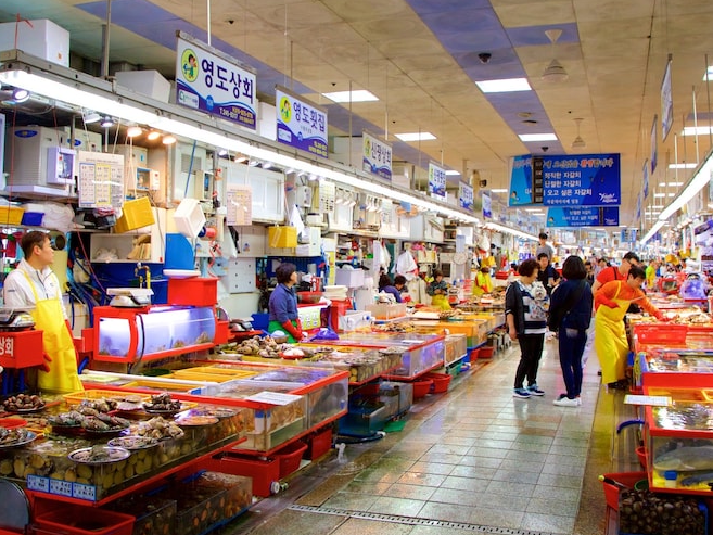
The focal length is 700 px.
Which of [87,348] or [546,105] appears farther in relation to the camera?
[546,105]

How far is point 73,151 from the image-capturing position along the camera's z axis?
25.1 feet

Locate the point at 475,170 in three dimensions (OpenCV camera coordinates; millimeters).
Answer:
(3564, -2893, 21195)

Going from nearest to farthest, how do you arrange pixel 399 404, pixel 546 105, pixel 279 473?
1. pixel 279 473
2. pixel 399 404
3. pixel 546 105

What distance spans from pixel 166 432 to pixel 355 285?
10.2m

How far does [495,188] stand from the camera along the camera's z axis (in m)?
25.7

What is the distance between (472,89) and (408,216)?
6585 millimetres

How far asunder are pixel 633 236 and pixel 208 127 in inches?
1715

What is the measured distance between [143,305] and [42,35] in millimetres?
3108

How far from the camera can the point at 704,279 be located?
56.9 feet

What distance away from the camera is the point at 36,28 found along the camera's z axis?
6.96 metres

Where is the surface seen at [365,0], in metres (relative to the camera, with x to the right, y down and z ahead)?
(0.09, -2.93, 7.71)

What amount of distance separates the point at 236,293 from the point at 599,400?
18.2ft

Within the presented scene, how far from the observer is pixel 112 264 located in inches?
344

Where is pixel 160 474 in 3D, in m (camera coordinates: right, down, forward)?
(-1.09, 1.15, 3.86)

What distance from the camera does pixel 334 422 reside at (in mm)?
6893

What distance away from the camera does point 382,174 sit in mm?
10900

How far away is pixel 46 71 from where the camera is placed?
4194 millimetres

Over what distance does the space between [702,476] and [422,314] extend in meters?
8.46

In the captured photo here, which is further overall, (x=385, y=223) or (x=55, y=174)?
(x=385, y=223)

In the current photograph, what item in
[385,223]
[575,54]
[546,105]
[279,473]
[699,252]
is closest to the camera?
[279,473]

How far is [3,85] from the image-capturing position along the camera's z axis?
609 centimetres

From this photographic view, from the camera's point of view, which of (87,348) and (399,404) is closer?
(87,348)
